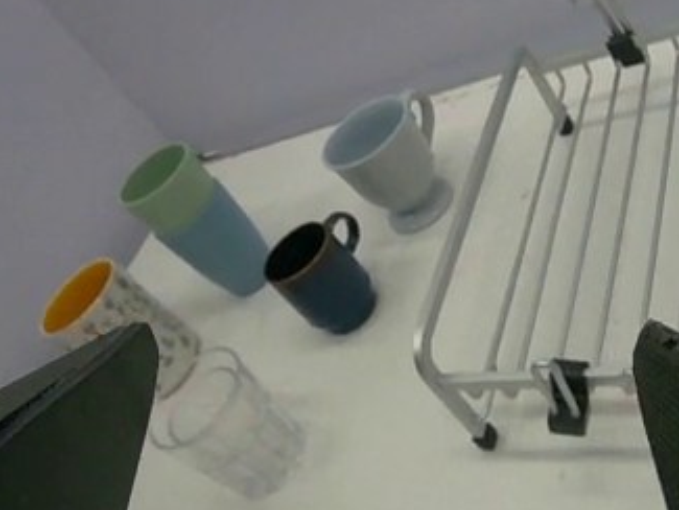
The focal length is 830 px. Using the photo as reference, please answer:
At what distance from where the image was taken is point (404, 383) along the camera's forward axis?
0.604 meters

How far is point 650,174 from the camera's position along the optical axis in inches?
23.12

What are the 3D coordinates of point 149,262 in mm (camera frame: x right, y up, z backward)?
(-226, -8, -1001)

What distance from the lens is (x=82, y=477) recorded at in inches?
4.72

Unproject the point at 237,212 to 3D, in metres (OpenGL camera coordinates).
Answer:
(-0.095, 0.041, -0.781)

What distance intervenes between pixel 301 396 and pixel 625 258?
0.276 m

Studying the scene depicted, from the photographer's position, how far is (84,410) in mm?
121

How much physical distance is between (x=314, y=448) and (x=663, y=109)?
0.374 metres

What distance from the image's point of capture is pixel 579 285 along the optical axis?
1.837 feet

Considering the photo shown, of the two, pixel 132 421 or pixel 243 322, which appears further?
pixel 243 322

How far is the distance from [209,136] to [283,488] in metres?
0.617

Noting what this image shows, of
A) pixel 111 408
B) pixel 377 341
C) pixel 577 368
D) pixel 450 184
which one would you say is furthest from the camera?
pixel 450 184

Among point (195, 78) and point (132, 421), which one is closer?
point (132, 421)

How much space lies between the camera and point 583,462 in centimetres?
47.0

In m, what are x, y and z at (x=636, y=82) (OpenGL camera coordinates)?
(0.248, 0.144, -0.668)

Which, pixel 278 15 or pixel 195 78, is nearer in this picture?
pixel 278 15

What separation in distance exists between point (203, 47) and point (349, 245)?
417 millimetres

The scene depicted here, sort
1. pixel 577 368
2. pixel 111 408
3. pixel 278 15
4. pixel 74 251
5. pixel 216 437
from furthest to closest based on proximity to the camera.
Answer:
pixel 74 251 > pixel 278 15 > pixel 216 437 > pixel 577 368 > pixel 111 408

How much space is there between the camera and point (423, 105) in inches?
29.21

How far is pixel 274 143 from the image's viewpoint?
41.44 inches

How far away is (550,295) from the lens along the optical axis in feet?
1.875

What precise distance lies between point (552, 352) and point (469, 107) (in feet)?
1.100

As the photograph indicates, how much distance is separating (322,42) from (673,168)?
1.496ft
